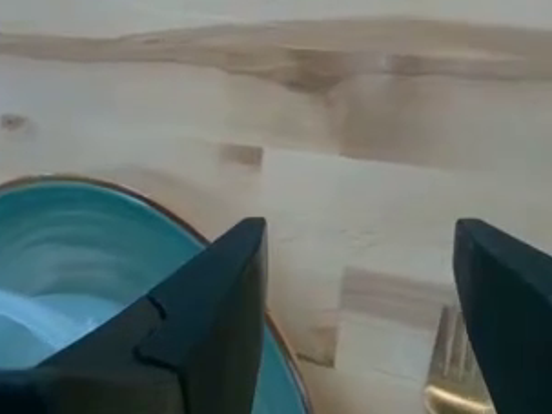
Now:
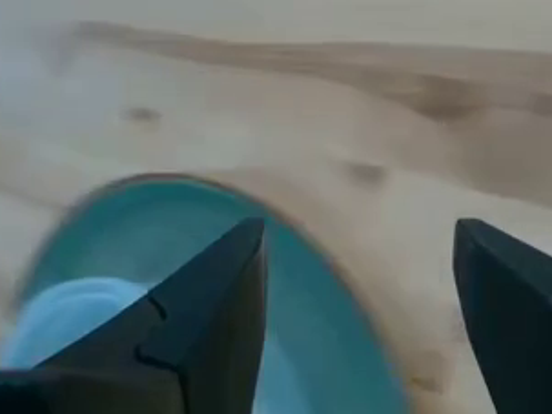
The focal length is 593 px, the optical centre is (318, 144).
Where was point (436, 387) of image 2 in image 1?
[329, 362]
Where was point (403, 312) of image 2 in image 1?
[290, 291]
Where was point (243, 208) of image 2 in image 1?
[122, 202]
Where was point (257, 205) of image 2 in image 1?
[132, 198]
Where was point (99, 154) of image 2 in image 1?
out of view
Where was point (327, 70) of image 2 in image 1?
[195, 55]
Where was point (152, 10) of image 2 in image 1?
[13, 12]
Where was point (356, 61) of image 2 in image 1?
[223, 43]
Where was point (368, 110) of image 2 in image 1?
[239, 91]
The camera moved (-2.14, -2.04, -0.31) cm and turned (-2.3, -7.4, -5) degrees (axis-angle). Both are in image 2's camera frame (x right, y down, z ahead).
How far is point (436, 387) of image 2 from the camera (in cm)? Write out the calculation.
Match in image 1: (329, 362)
Lens distortion: small
Corrected for the turn = (329, 362) rotated by (2.3, 7.4, 5) degrees = (387, 341)
Parallax in x = 387 - 436 = -49 px
Pixels from centre = 387 - 318 = 69 px
Depth = (focal length * move right - pixels from centre * move ahead) / parallax = (593 * (-2.14) - 69 * (-0.31)) / (-49) = (-1269.02 - (-21.39)) / (-49) = -1247.63 / (-49) = 25.5 cm
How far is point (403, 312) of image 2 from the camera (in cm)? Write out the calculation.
Match in image 1: (290, 291)
Lens distortion: small
Corrected for the turn = (290, 291) rotated by (2.3, 7.4, 5) degrees = (355, 266)
Parallax in x = 355 - 403 = -48 px
Pixels from centre = 355 - 318 = 37 px
Depth = (focal length * move right - pixels from centre * move ahead) / parallax = (593 * (-2.14) - 37 * (-0.31)) / (-48) = (-1269.02 - (-11.47)) / (-48) = -1257.55 / (-48) = 26.2 cm
